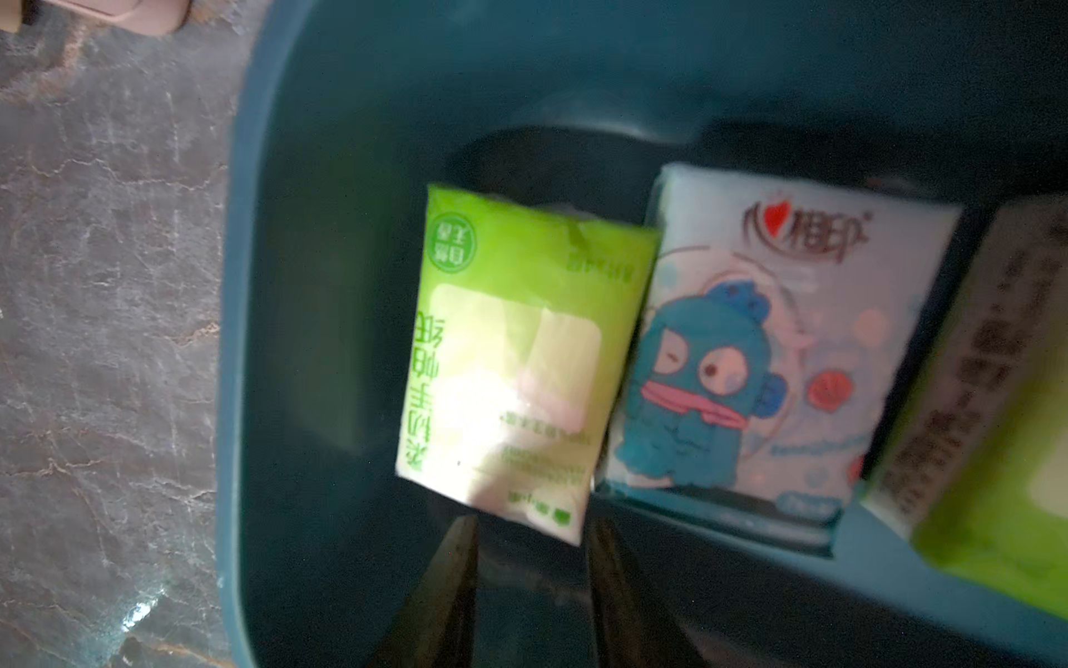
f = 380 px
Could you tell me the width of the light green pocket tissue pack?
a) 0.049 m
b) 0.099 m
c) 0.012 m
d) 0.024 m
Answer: a
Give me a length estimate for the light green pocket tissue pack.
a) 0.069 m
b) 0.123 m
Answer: a
